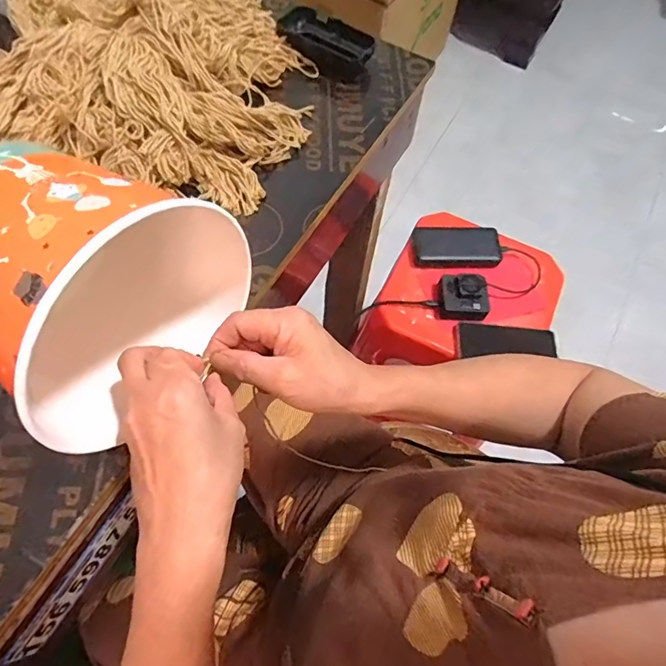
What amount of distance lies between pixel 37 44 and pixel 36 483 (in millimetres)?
392

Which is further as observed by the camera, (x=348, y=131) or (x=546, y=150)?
(x=546, y=150)

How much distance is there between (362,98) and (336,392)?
1.130ft

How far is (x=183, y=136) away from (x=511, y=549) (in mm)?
404

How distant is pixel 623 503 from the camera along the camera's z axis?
0.253 metres

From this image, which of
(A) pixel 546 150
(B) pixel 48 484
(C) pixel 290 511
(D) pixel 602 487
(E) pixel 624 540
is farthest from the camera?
(A) pixel 546 150

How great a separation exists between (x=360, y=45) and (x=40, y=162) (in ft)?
1.254

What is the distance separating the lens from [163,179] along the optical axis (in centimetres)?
40.6

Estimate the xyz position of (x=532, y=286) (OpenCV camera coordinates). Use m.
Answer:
(0.358, -0.083, 0.819)

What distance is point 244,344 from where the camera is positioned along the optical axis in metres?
0.341

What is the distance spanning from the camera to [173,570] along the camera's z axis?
0.244m

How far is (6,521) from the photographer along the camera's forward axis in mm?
295

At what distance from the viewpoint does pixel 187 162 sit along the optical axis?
16.07 inches

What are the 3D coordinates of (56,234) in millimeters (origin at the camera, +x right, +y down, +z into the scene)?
(-131, -47, 216)

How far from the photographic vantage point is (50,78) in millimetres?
404

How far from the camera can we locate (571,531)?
0.248 meters

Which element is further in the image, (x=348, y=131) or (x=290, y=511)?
(x=290, y=511)

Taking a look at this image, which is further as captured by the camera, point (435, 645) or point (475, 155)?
point (475, 155)

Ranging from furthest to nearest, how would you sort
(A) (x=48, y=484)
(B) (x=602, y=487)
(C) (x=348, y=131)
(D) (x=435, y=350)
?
(D) (x=435, y=350) → (C) (x=348, y=131) → (A) (x=48, y=484) → (B) (x=602, y=487)

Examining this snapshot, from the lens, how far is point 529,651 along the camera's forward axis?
0.202 m

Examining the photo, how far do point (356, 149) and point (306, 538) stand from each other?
1.339ft

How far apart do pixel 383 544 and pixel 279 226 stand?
28.0 cm

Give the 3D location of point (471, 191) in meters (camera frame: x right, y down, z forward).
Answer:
(0.571, -0.583, 1.877)
